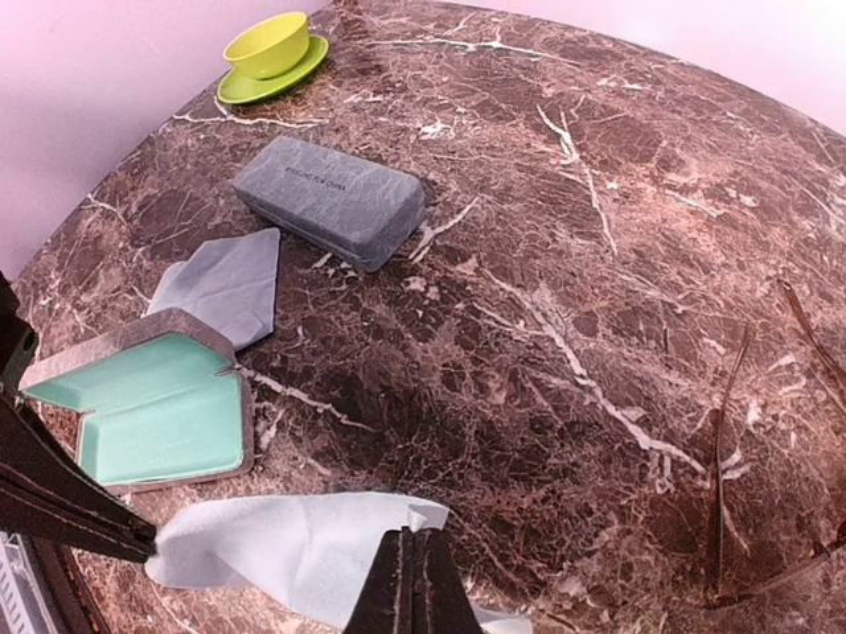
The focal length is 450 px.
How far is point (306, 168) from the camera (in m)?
0.328
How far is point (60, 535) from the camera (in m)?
0.084
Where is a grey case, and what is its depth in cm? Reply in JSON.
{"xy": [350, 205], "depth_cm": 29.5}
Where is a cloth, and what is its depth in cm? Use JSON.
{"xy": [225, 284], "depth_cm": 33.4}
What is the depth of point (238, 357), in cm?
29.8
